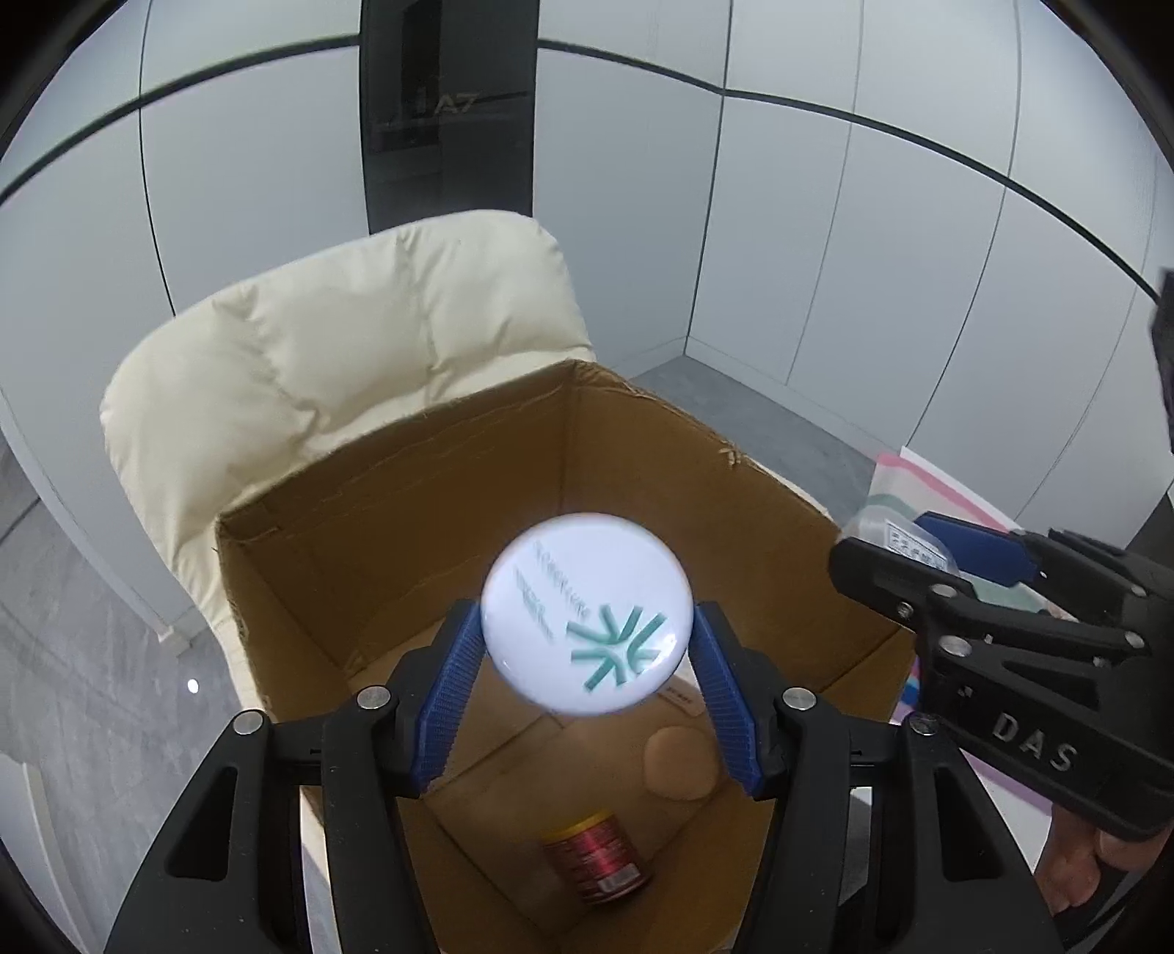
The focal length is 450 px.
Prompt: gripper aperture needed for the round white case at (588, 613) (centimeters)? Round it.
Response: about 6 centimeters

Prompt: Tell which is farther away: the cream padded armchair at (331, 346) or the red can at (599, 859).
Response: the cream padded armchair

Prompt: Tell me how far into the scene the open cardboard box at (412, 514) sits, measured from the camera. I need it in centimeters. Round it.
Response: about 31 centimeters

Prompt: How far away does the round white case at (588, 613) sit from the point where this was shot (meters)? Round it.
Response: about 0.11 meters

